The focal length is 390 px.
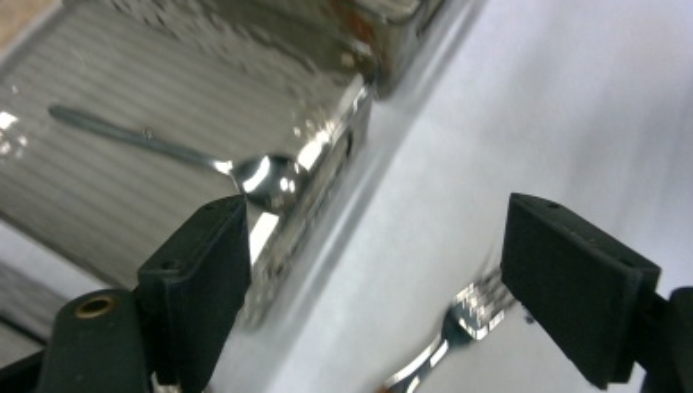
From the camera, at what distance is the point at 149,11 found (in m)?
0.282

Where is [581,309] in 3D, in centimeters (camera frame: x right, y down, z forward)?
(4.5, 2.2, 7.5)

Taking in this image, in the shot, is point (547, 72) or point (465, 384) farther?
point (547, 72)

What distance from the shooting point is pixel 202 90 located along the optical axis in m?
0.273

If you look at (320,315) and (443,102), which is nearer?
(320,315)

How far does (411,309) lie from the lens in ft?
0.751

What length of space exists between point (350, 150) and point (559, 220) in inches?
6.21

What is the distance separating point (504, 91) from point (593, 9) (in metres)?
0.116

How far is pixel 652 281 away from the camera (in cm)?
6.5

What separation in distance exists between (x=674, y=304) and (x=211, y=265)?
0.261ft

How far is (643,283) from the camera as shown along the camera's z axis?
6.4 cm

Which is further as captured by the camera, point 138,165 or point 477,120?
point 477,120

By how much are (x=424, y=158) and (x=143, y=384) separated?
9.15 inches

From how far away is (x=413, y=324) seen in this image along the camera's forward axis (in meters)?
0.227

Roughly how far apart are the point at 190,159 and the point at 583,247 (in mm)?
235

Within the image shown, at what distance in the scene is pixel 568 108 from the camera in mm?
278

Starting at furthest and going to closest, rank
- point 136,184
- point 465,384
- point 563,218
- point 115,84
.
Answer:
1. point 115,84
2. point 136,184
3. point 465,384
4. point 563,218

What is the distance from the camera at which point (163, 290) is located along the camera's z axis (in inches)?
2.48

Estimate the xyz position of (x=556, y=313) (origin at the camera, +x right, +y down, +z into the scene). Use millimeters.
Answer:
(44, 25, 82)

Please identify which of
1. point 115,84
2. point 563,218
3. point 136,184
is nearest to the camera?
point 563,218

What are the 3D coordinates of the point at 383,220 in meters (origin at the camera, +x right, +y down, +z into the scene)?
(0.023, 0.015, 0.246)

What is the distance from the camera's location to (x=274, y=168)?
238 millimetres

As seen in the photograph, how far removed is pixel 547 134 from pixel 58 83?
346mm
